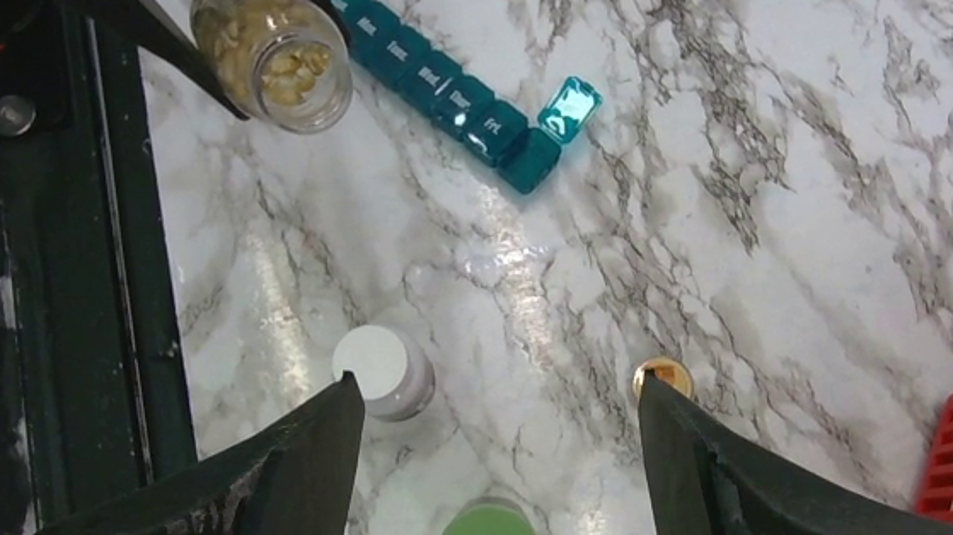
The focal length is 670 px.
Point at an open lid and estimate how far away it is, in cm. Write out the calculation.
Pixel: (568, 108)
Edges: (549, 134), (590, 84)
Size in the image = √((590 - 549)² + (134 - 84)²) = 65 px
True size ≈ 4.1 cm
Depth = focal length × true size / size in the image = 670 × 4.1 / 65 = 42.3 cm
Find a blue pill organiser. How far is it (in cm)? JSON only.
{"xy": [433, 74], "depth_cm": 44.5}
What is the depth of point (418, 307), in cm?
43.4
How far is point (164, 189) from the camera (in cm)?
44.6
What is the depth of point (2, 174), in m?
0.442
